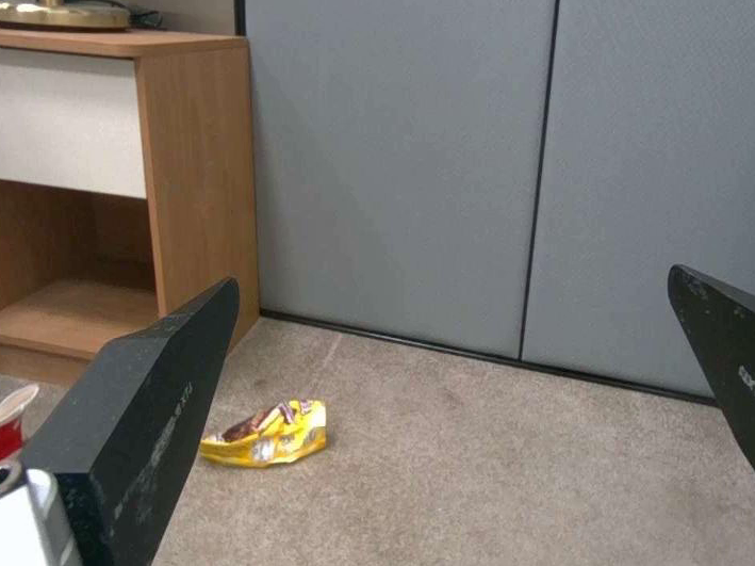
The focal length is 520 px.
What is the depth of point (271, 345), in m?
1.002
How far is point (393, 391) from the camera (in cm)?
90.6
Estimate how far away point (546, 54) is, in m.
0.844
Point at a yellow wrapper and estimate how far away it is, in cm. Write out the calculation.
Location: (266, 433)
Edge pixels: (217, 464), (326, 415)
Apparent size = sqrt((326 - 217)^2 + (464 - 415)^2) = 120 px
Physical size: about 16.3 cm
Depth = focal length * physical size / apparent size = 520 * 16.3 / 120 = 70.6 cm
